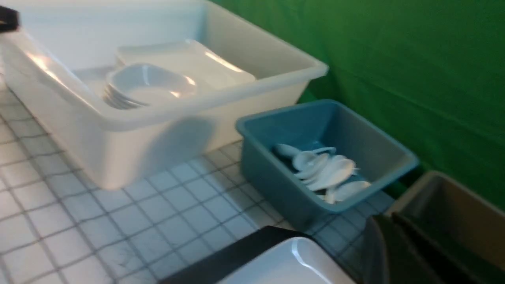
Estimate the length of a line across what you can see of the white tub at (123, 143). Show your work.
Physical size ≈ 50.3 cm
Edges: (17, 94), (300, 94)
Size in pixels = 300 − 17 = 283 px
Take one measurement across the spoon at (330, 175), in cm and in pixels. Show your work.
Physical size ≈ 3.6 cm
Edges: (324, 169), (339, 183)
Size in pixels = √((339 − 324)² + (183 − 169)²) = 21 px
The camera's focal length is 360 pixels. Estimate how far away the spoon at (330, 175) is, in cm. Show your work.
Distance = focal length × physical size ÷ size in pixels = 360 × 3.6 ÷ 21 = 61.7 cm
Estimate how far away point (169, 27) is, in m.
0.82
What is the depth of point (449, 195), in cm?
61.6
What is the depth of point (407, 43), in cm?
64.1
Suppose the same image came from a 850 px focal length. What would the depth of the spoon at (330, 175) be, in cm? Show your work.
Distance = focal length × physical size ÷ size in pixels = 850 × 3.6 ÷ 21 = 145.7 cm
